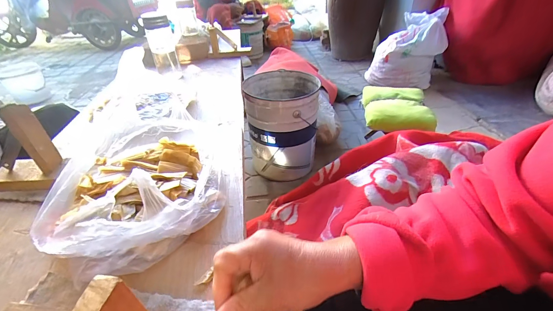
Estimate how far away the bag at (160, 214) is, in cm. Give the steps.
Opposite edges: (42, 203), (224, 203)
Physical size ≈ 25.4 cm
Apparent size = 224 - 42 = 182 px
Focal length ≈ 270 px
Depth = focal length · physical size / apparent size = 270 · 25.4 / 182 = 37.7 cm
